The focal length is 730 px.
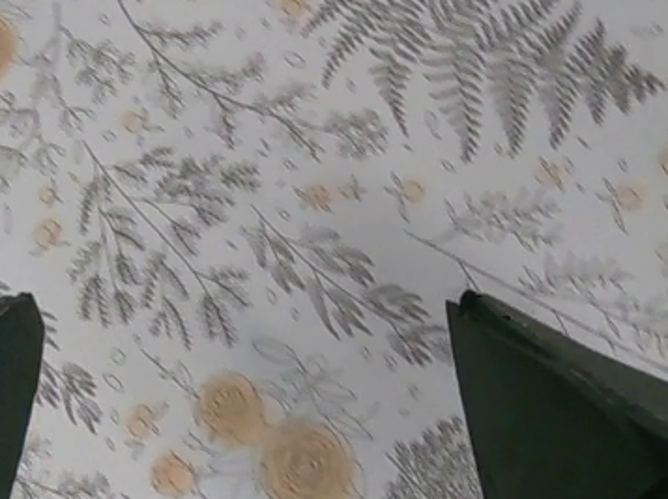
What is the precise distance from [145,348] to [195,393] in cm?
3.1

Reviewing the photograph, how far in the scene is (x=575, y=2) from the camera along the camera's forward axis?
1.092 feet

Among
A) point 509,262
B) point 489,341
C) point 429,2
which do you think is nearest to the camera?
point 489,341

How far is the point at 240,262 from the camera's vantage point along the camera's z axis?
1.064ft

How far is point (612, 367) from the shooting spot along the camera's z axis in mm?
105

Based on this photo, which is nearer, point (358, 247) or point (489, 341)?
point (489, 341)

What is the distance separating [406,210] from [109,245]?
136 mm

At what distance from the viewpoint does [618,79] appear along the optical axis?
12.83 inches

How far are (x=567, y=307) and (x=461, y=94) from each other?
0.102m

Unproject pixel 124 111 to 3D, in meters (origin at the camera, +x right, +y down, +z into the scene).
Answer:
(-0.101, -0.067, 0.341)

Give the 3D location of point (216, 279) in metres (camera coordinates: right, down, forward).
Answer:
(-0.053, 0.013, 0.324)

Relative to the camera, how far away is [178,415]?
0.315m

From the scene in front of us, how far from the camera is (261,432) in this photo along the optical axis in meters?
0.312

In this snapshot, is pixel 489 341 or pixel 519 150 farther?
pixel 519 150

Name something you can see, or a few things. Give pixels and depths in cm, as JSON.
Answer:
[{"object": "table", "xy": [212, 142], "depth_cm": 33.5}]

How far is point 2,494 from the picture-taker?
0.125m

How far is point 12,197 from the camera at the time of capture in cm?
33.8

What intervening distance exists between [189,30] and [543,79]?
165mm
